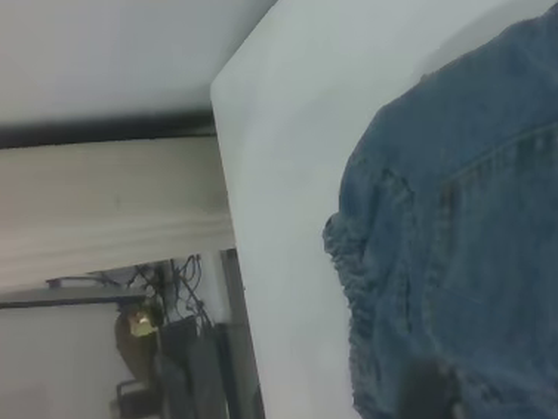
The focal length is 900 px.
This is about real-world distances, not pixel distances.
range the spot at pixel (326,187) to the spot at pixel (145,416): 237.6 cm.
range the spot at pixel (281,301) to the spot at pixel (204,179): 26.8 cm.
range the spot at pixel (299,317) to the spot at pixel (187,311): 133.0 cm.
